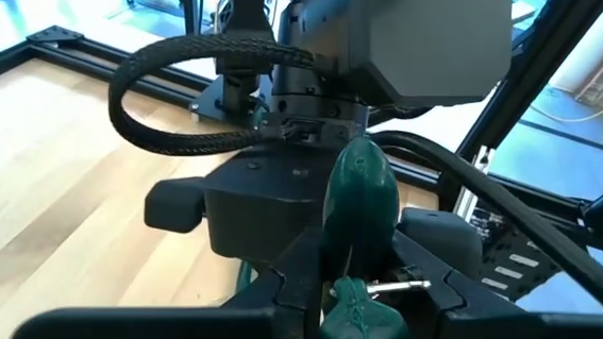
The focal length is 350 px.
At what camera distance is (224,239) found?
0.470ft

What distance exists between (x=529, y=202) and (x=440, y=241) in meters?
0.48

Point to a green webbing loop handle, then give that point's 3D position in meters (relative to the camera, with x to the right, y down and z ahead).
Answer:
(361, 200), at (0.014, 0.007, 0.080)

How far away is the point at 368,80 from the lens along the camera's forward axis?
12.2cm

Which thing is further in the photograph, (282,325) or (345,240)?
(345,240)

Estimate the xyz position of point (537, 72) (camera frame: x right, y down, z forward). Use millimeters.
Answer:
(261, -107, 371)

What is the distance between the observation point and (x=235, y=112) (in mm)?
555

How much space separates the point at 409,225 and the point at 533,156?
2.51 meters

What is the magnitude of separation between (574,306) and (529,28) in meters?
1.61

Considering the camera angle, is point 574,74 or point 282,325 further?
point 574,74

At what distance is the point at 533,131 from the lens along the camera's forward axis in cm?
241.2

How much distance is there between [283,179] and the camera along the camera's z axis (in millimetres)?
142

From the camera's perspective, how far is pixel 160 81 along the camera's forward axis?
0.61m

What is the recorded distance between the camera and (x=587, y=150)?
236.6cm

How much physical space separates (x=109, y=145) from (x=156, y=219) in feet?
1.17

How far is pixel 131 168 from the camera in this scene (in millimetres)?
477

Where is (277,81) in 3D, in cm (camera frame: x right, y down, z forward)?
(-1.3, -4.8, 19.0)

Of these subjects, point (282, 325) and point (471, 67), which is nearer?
point (282, 325)
